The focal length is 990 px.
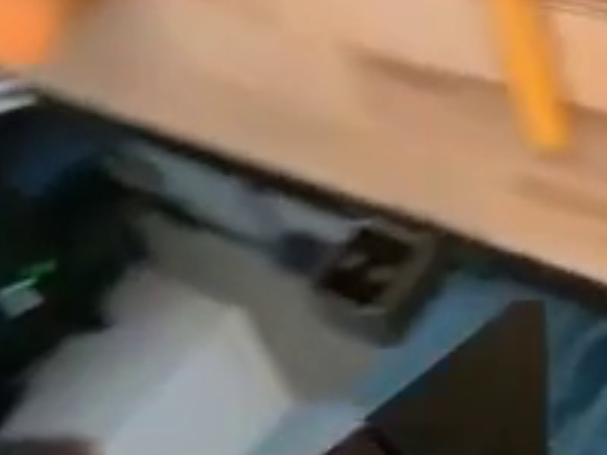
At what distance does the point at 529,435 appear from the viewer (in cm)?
8.6

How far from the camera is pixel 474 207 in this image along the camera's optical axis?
16.53 inches

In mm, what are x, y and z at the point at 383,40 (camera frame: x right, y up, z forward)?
(31, 71, 380)

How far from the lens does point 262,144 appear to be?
1.676 feet

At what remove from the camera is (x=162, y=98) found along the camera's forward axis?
0.55 meters

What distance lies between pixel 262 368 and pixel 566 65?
2.83 meters

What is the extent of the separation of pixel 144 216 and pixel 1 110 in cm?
249.3

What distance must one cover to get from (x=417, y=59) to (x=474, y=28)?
1.48 inches

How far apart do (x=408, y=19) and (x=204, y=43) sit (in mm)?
140

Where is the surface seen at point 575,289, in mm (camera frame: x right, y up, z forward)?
(115, -27, 411)

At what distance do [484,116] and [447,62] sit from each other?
2.6cm

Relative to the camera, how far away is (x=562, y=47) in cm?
31.5

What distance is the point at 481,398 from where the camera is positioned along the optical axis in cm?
8.0

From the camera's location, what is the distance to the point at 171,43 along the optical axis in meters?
0.50

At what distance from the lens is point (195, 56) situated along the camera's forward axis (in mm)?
489

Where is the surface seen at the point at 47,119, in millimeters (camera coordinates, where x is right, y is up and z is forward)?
(-155, 69, 686)

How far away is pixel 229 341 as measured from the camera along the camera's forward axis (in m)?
3.13

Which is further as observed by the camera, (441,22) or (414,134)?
(414,134)

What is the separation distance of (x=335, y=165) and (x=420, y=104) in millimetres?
91
